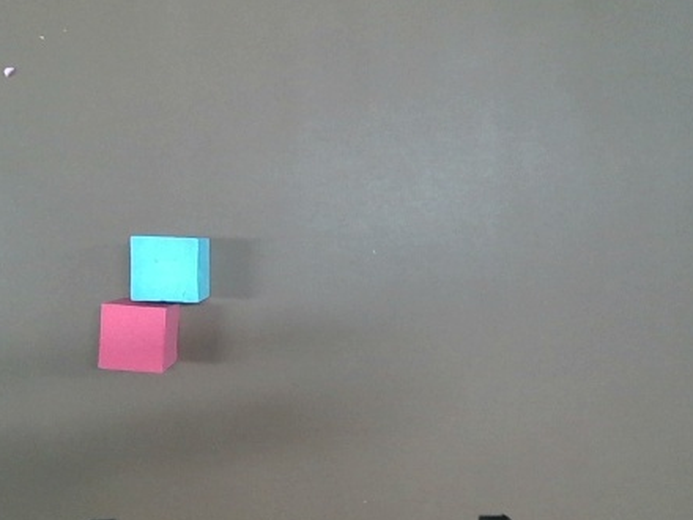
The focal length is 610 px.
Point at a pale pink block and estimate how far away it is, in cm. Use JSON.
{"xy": [139, 333], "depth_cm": 55.1}
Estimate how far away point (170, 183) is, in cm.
59.6
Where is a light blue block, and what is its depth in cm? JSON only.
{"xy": [170, 268], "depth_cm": 54.7}
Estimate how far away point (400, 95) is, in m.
0.59
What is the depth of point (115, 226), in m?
0.60
